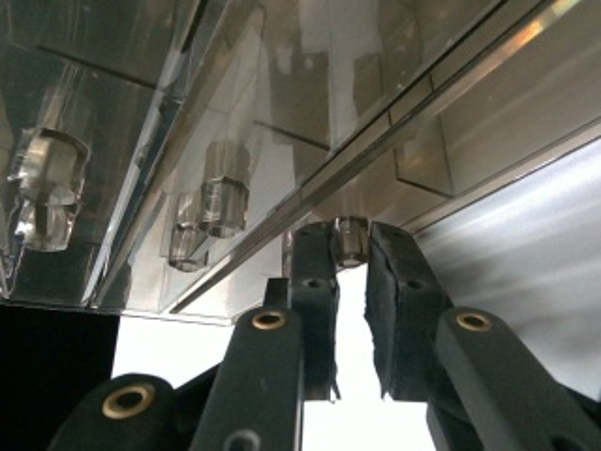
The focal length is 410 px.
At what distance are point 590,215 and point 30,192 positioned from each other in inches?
3.73

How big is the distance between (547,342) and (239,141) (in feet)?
0.218

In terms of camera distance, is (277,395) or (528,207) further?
(528,207)

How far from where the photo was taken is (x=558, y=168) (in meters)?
0.075

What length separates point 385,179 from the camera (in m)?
0.077

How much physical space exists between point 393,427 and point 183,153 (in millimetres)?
82

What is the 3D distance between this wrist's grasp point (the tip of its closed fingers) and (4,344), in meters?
1.156

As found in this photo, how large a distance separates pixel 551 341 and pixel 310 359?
4.4cm

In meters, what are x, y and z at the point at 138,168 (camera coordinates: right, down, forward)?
(-0.029, -0.010, 0.072)

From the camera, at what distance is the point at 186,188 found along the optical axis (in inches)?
3.15

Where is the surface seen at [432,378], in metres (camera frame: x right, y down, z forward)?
(0.024, 0.027, 0.072)

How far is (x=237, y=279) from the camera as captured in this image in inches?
5.63

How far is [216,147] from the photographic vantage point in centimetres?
6.8

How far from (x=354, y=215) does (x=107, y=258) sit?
7.3 cm

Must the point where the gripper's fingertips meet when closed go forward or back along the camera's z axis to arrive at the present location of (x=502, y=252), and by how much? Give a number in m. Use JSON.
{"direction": "back", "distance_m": 0.027}

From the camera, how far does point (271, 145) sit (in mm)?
68

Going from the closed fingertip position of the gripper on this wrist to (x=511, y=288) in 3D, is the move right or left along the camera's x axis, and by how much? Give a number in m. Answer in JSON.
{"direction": "right", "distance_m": 0.032}

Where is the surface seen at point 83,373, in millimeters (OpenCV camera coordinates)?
(-545, 371, 1030)

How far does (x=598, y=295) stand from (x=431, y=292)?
0.094 ft

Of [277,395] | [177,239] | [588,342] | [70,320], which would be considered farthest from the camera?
[70,320]

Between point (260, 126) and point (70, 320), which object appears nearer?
point (260, 126)

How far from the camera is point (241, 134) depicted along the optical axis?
0.065 m

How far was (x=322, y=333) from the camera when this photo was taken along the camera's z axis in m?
0.070

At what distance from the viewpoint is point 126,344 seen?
54.6 centimetres

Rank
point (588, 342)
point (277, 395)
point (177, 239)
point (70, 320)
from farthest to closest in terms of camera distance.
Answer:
point (70, 320)
point (177, 239)
point (588, 342)
point (277, 395)

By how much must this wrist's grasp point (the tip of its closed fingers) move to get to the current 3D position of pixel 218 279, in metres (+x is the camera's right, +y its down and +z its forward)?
(-0.039, 0.012, 0.028)

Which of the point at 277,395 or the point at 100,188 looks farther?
the point at 100,188
